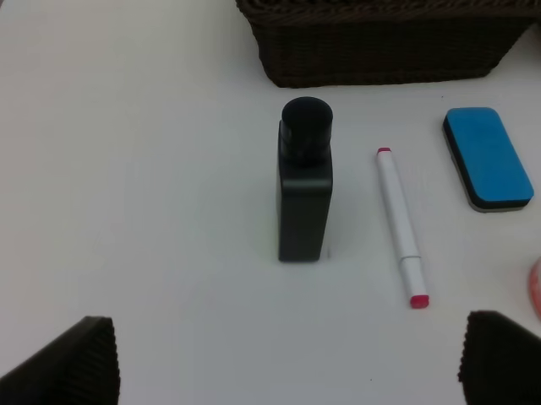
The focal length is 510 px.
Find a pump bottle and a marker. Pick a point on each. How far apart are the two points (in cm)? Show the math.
Pump bottle: at (304, 194), depth ≈ 33.3 cm
Marker: at (401, 224), depth ≈ 42.1 cm
Difference in the image plane ≈ 8.8 cm
Depth difference = 42.1 - 33.3 = 8.8 cm
Distance = √(difference in the image plane² + depth difference²) = √(8.8² + 8.8²) = 12.4 cm
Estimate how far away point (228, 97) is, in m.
0.523
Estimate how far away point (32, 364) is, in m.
0.096
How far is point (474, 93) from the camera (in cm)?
53.3
